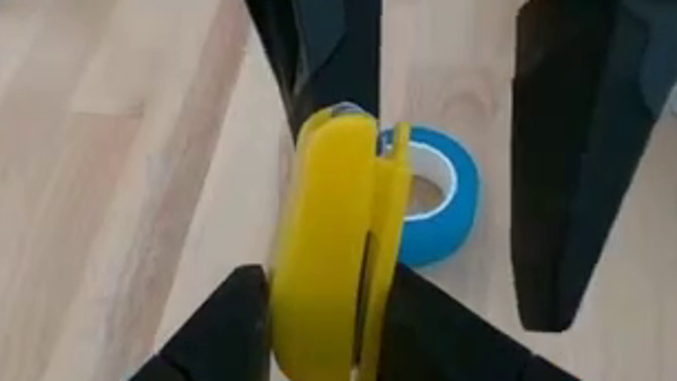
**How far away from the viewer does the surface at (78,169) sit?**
Roughly 37.2 cm

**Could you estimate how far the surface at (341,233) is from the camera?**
Roughly 9.5 cm

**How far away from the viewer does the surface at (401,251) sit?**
Roughly 31.9 cm

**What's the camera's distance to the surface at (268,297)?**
Roughly 9.6 cm

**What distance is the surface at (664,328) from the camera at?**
Roughly 31.0 cm

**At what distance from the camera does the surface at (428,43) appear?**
Roughly 40.5 cm

